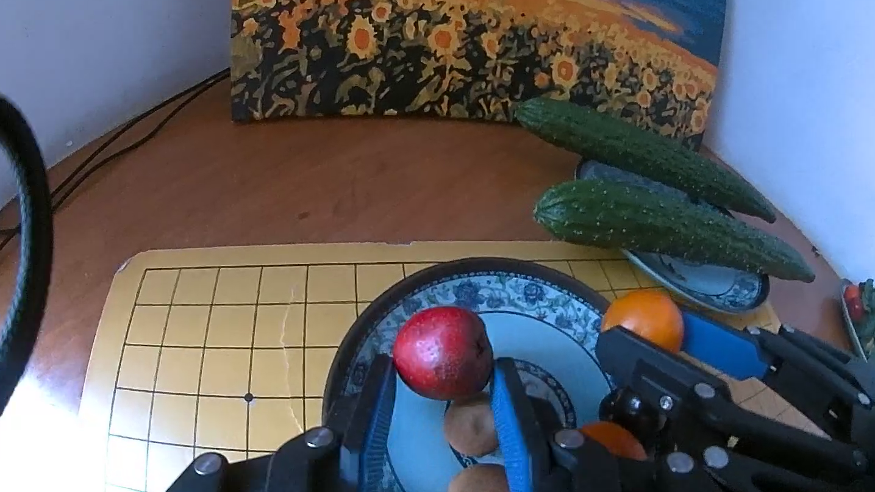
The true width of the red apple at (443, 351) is 1.2 inches.
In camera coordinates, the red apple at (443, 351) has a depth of 4.1 inches.
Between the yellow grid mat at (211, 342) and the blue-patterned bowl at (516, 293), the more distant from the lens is the blue-patterned bowl.
